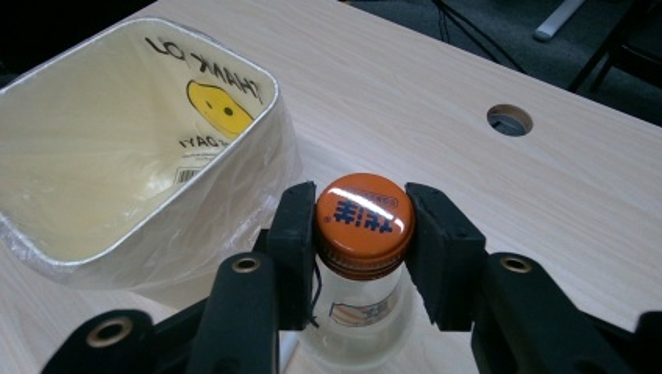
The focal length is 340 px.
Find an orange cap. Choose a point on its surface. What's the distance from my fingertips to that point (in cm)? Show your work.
Where the fingertips would meet: pixel (357, 206), depth ≈ 11.2 cm
Orange cap: pixel (364, 214), depth ≈ 9.0 cm
Ahead = object depth − fingertip depth = 9.0 − 11.2 = -2.2 cm
Right of the fingertips ≈ 0.0 cm
Down from the fingertips ≈ 0.1 cm
Straight-line distance = √(ahead² + right² + down²) = √((-2.2)² + 0.0² + 0.1²) = 2.2 cm
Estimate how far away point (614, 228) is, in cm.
30.5
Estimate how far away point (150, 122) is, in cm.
31.0
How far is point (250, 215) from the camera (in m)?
0.23
